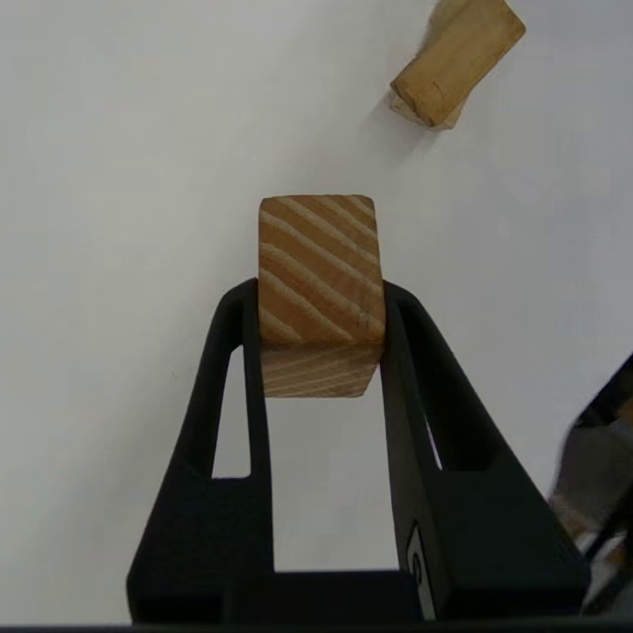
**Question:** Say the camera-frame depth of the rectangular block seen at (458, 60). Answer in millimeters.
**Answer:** 273 millimeters from the camera.

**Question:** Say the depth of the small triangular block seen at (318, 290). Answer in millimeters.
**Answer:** 110 millimeters from the camera.

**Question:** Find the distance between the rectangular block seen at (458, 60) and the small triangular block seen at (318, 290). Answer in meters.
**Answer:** It comes to 0.218 meters.

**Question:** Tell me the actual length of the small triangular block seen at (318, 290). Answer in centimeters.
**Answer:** close to 4.5 centimeters

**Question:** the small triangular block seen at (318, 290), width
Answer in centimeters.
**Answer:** Somewhere near 2.4 centimeters.

